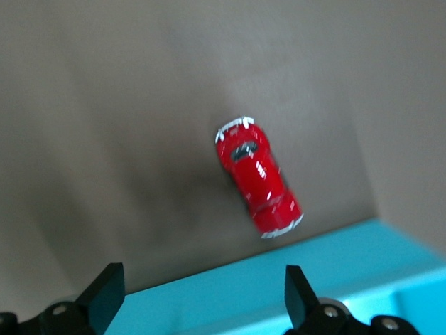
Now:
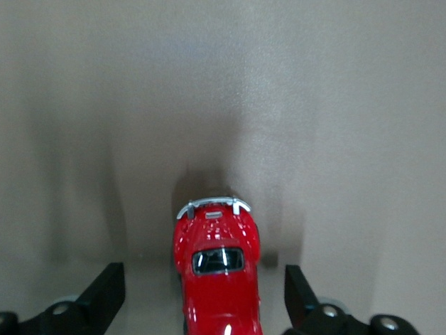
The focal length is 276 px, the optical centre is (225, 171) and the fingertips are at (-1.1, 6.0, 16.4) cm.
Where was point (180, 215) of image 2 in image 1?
[216, 139]
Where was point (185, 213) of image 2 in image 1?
[218, 137]
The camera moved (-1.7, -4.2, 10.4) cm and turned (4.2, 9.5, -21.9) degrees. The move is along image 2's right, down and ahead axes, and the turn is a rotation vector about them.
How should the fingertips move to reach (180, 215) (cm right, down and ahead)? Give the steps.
Match in image 1: (216, 139)
Lens distortion: small
Without the rotation = (216, 139) rotated by (-4.2, -9.5, 21.9) degrees = (180, 149)
Shift in y = 149 − 215 = -66 px
Pixels from centre = 149 − 171 = -22 px
Depth = (focal length × move down − pixels from centre × move ahead) ÷ shift = (276 × (-4.2) − (-22) × 10.4) ÷ (-66) = (-1159.2 − (-228.8)) ÷ (-66) = -930.4 ÷ (-66) = 14.1 cm
Right of the camera = (x − centre x) × depth ÷ focal length = (180 − 225) × 14.1 ÷ 276 = -2.3 cm
Down from the camera = (y − centre y) × depth ÷ focal length = (215 − 171) × 14.1 ÷ 276 = 2.2 cm
From the fingertips = (right, down, depth) − fingertips = (-2.3, 2.2, 14.1) − (-1.1, 6.0, 16.4) = (-1.2, -3.8, -2.3) cm
Would the fingertips close on that exact spot? no
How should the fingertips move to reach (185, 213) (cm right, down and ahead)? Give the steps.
Match in image 1: (218, 137)
Lens distortion: small
Without the rotation = (218, 137) rotated by (-4.2, -9.5, 21.9) degrees = (182, 148)
Shift in y = 148 − 213 = -65 px
Pixels from centre = 148 − 171 = -23 px
Depth = (focal length × move down − pixels from centre × move ahead) ÷ shift = (276 × (-4.2) − (-23) × 10.4) ÷ (-65) = (-1159.2 − (-239.2)) ÷ (-65) = -920 ÷ (-65) = 14.2 cm
Right of the camera = (x − centre x) × depth ÷ focal length = (185 − 225) × 14.2 ÷ 276 = -2.1 cm
Down from the camera = (y − centre y) × depth ÷ focal length = (213 − 171) × 14.2 ÷ 276 = 2.2 cm
From the fingertips = (right, down, depth) − fingertips = (-2.1, 2.2, 14.2) − (-1.1, 6.0, 16.4) = (-1.0, -3.8, -2.2) cm
Would the fingertips close on that exact spot? no
